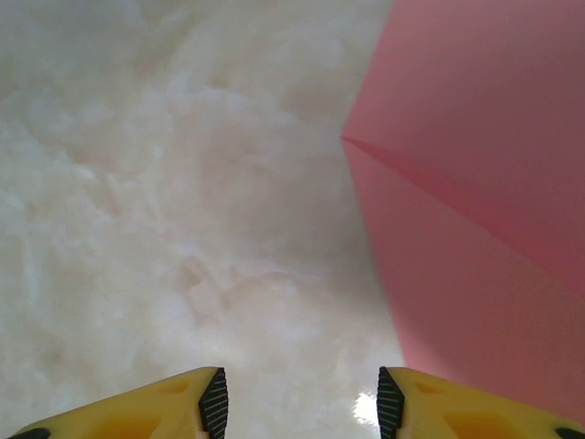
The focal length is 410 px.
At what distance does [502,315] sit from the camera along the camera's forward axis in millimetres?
112

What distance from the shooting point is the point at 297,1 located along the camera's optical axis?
0.142 metres

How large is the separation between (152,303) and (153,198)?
4.7 centimetres

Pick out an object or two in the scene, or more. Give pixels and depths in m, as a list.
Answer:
- paper (496, 209): 0.112 m

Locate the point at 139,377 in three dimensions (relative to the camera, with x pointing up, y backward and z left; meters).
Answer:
(-0.075, -0.188, 0.072)

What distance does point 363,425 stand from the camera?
0.437 ft

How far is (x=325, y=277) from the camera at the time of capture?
13.9cm

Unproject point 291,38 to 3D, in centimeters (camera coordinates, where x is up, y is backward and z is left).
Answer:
(6.3, -14.3, 0.0)

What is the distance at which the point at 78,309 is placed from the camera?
8.28 inches

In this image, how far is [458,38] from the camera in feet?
0.382

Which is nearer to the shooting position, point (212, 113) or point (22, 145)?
point (212, 113)

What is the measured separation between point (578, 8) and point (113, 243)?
7.64 inches

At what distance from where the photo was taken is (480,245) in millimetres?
114

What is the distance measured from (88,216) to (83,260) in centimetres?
2.3

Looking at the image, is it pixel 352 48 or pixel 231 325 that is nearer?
pixel 352 48

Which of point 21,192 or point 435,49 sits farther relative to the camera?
point 21,192

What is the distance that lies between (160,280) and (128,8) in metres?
0.122

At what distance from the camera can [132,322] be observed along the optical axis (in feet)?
0.622
